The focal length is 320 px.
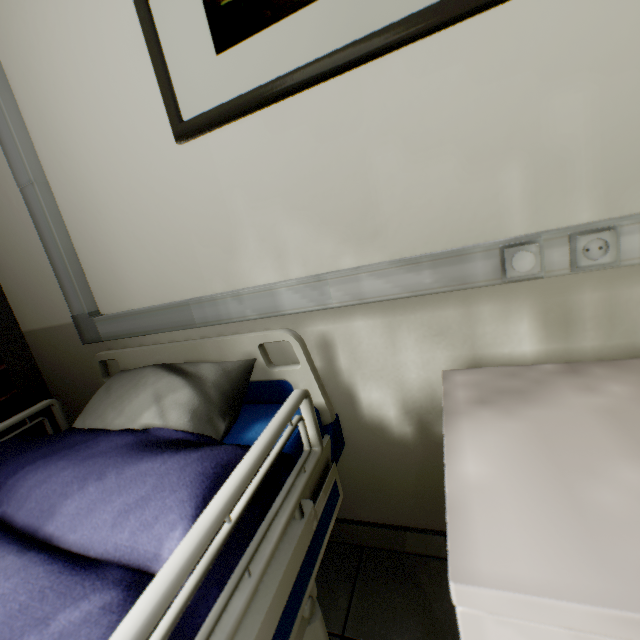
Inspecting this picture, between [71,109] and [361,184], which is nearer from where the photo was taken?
[361,184]

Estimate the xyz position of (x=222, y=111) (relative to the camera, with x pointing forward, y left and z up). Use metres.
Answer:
(0.87, 0.26, 0.56)

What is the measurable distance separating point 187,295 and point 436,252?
0.83 metres

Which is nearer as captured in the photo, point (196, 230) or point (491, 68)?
point (491, 68)

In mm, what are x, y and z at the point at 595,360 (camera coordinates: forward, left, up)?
(769, -662, -97)

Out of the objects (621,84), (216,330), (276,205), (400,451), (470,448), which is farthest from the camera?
(216,330)

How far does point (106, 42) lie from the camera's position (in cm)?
95

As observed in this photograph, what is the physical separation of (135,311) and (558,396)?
1.28m

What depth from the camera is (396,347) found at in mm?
928

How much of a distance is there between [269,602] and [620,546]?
0.52 metres

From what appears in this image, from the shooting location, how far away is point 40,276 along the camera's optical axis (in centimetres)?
137

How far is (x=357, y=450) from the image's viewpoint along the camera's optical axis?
1082 mm

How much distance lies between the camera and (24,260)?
1.38 metres

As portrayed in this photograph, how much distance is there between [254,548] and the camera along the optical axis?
55 centimetres

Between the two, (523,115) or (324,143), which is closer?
(523,115)

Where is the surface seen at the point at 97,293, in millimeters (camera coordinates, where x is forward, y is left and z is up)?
(1285, 894, 106)

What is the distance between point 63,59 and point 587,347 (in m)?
1.73

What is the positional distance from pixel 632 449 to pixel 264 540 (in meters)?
0.63

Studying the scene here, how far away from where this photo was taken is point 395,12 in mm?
694

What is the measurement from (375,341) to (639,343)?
0.60 metres

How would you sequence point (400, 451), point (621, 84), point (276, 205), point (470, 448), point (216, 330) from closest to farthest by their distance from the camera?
point (470, 448), point (621, 84), point (276, 205), point (400, 451), point (216, 330)

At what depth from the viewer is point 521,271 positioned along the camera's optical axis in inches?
27.7

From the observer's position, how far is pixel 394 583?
40.6 inches
